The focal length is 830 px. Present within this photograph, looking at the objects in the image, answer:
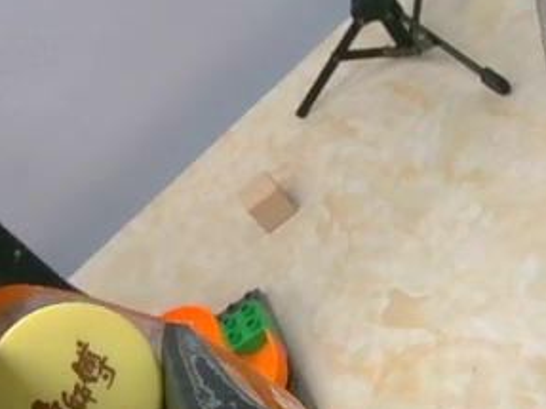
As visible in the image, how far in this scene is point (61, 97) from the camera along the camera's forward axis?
2.576ft

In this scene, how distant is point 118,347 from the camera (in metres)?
0.122

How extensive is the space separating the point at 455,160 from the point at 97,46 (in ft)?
1.176

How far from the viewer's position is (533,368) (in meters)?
0.475

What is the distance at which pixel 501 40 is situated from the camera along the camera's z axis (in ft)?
2.215

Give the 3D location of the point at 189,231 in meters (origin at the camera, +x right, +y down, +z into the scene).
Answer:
(-0.076, 0.024, 0.737)

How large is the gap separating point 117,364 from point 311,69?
2.297 ft

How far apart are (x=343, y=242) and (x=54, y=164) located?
33.3 centimetres

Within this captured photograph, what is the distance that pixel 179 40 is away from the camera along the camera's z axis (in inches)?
32.18

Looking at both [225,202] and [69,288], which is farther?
[225,202]

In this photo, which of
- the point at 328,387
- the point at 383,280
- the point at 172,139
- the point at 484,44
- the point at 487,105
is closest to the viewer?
the point at 328,387

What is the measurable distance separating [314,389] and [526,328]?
13.3 cm

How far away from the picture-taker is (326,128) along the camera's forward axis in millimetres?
727

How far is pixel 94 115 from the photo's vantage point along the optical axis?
2.647ft

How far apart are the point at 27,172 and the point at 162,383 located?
71.5 centimetres

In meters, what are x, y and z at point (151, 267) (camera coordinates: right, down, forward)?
(-0.110, 0.057, 0.734)

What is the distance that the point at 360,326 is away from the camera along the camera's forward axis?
0.559 m

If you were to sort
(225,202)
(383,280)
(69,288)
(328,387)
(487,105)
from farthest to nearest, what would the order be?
(225,202), (487,105), (383,280), (328,387), (69,288)

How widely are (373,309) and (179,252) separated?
220 mm

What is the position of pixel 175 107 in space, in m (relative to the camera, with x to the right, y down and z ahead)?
(-0.101, -0.099, 0.843)

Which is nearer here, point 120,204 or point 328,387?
point 328,387

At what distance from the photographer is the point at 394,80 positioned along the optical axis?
716 millimetres
